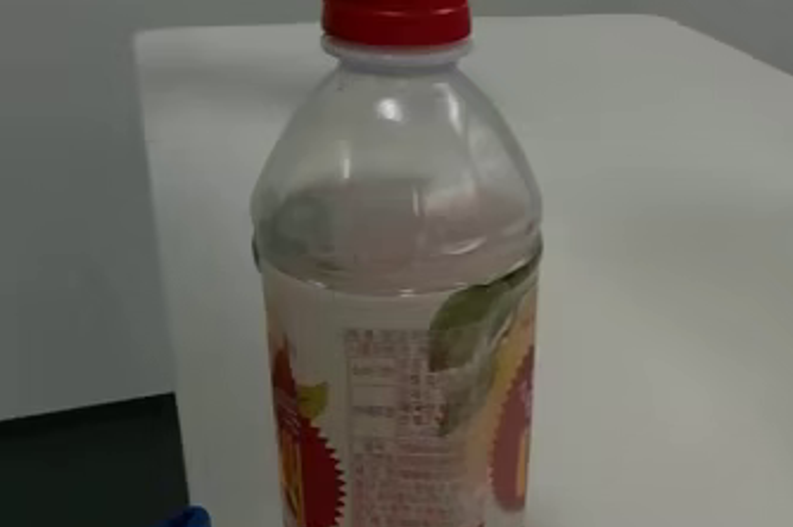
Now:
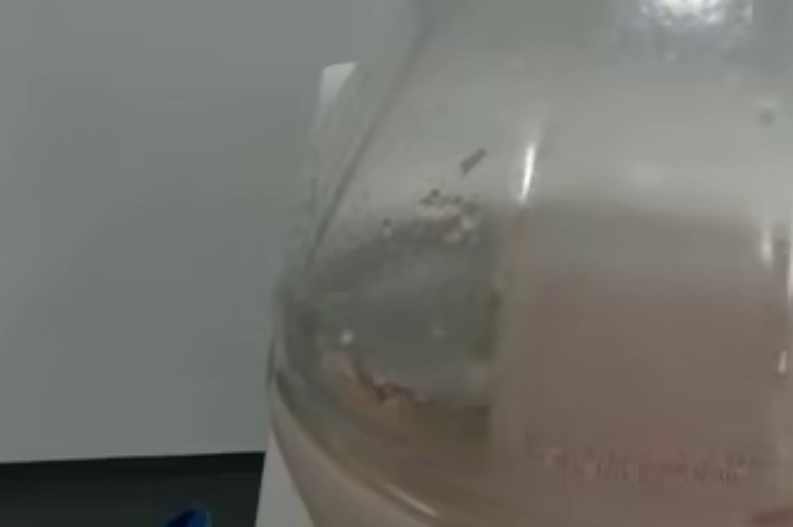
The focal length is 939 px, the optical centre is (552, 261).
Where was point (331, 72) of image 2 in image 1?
[143, 43]
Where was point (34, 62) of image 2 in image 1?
out of view
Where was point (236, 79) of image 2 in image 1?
[29, 41]
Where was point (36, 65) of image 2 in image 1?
out of view
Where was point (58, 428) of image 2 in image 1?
out of view
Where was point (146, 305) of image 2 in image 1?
out of view
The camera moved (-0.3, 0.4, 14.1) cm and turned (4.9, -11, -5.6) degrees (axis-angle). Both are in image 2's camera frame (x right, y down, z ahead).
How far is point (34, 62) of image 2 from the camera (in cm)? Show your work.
Same point in image 1: out of view, so can't triangulate
Depth ~ 122.4 cm
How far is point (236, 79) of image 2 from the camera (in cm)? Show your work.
Same point in image 1: (29, 41)
Lens distortion: too large to triangulate
Depth ~ 129.3 cm
